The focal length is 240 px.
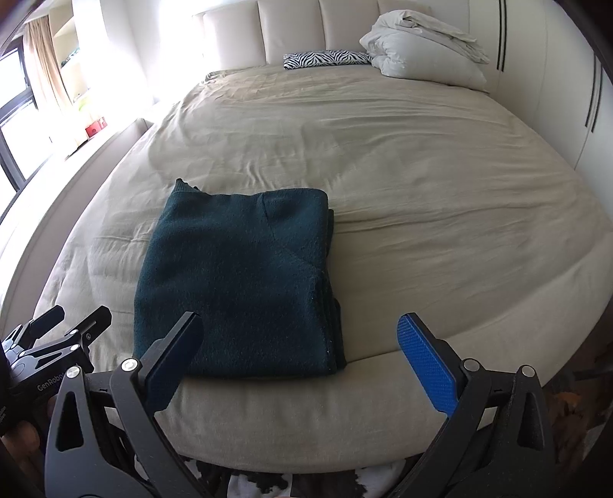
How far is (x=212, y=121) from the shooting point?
2.144 ft

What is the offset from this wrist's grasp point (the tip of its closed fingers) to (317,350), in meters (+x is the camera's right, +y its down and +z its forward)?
(0.014, 0.058, 0.076)

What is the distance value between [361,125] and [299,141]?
17.1cm

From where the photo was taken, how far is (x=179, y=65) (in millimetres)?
1356

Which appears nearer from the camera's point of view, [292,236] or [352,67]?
[292,236]

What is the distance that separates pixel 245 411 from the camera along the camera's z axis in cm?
18.9

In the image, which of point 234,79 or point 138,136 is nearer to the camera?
point 234,79

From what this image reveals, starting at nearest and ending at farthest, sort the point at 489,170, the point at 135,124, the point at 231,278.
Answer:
the point at 231,278 → the point at 489,170 → the point at 135,124

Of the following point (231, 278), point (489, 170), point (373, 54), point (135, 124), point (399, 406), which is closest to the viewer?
point (399, 406)

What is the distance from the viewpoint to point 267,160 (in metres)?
0.448

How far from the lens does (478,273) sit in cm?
25.9

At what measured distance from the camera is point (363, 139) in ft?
1.569

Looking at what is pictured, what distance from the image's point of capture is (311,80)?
0.896 m

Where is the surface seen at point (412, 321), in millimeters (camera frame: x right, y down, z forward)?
(51, 34, 99)

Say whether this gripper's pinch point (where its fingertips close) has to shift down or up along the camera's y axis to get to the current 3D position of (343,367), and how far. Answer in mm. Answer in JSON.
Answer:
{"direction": "down", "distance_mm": 80}

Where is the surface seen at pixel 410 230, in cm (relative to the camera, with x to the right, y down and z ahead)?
(15.4, -2.5, 31.1)

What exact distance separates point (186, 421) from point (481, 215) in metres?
0.507

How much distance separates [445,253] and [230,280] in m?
0.278

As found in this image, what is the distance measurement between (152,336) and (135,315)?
0.042 m

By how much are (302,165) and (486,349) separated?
41.4cm

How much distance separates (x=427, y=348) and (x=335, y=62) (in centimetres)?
159.1

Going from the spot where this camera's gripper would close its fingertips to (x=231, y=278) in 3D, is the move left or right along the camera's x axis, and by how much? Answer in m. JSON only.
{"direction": "left", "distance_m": 0.080}

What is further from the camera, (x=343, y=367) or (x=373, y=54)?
(x=373, y=54)

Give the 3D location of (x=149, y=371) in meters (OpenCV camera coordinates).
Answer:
(-0.053, 0.043, 0.062)

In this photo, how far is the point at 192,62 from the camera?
134.2cm

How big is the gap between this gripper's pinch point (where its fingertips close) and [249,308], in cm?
12.4

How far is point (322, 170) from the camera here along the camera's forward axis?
410mm
